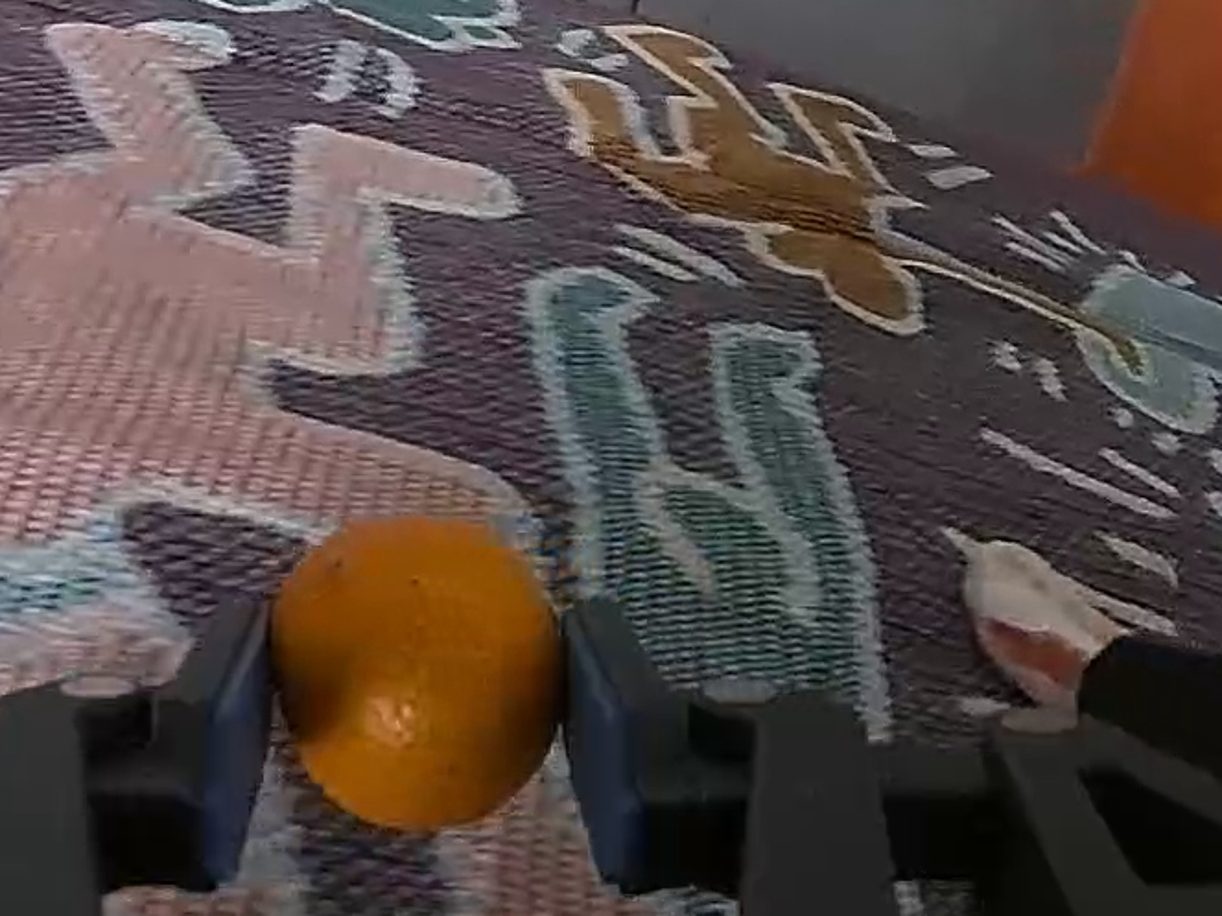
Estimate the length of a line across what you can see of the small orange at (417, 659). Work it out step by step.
Actual size ~ 3.1 cm
Opposite edges: (417, 518), (417, 830)
Apparent size = 830 - 518 = 312 px
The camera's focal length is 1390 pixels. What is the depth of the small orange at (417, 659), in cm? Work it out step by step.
Distance = focal length * actual size / apparent size = 1390 * 3.1 / 312 = 13.8 cm
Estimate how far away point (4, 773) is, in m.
0.086
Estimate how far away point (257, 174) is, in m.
0.318
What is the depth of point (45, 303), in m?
0.247
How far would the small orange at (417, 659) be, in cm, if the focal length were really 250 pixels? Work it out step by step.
Distance = focal length * actual size / apparent size = 250 * 3.1 / 312 = 2.5 cm
